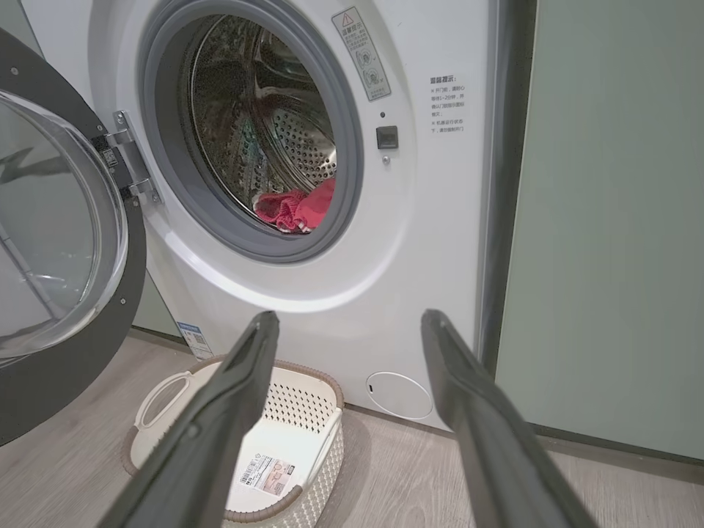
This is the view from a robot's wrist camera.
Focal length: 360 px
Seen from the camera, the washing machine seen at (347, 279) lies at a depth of 0.524 meters.
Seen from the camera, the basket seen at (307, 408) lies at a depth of 0.626 meters.
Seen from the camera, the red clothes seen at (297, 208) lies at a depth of 0.618 meters.
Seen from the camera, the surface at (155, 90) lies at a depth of 0.505 meters.
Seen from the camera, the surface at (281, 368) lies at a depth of 0.608 meters.
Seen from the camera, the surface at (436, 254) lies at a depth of 0.427 meters.
